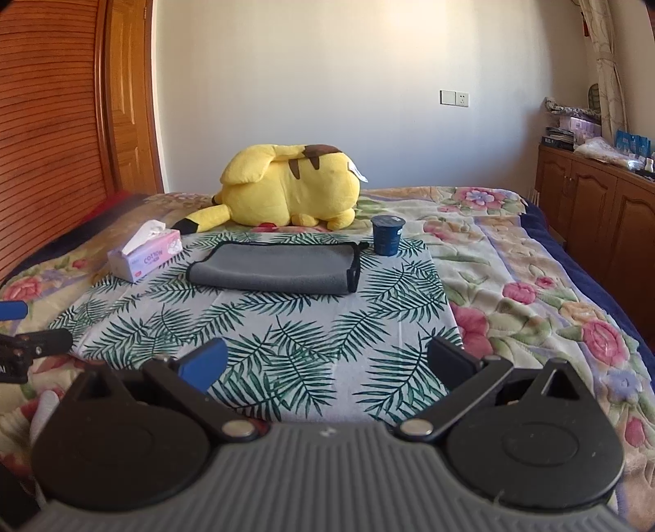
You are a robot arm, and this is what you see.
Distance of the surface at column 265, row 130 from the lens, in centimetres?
About 162.1 centimetres.
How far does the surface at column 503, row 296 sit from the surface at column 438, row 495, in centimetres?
The distance is about 50.1 centimetres.
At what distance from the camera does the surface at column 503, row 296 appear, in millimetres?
Roughly 455 millimetres from the viewpoint.
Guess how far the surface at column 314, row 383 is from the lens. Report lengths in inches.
It's roughly 11.8 inches from the lens.
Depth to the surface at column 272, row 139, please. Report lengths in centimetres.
Close to 164.3 centimetres.
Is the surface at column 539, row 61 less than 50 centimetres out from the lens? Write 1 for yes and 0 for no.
0
